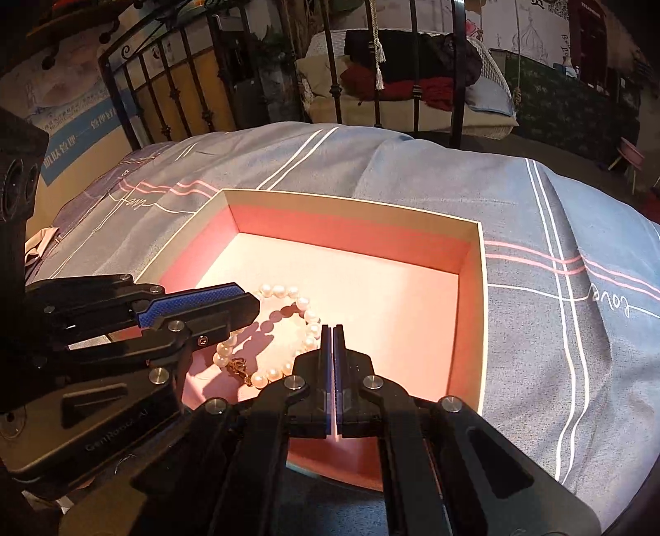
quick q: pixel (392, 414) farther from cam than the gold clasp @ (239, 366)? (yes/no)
no
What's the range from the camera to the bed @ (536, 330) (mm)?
The camera is 123 millimeters from the bed @ (536, 330).
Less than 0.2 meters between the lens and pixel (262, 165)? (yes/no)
no
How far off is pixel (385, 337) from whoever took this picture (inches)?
Around 5.7 inches.
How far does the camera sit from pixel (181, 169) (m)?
Close to 0.342 meters.
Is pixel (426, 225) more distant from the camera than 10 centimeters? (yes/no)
yes
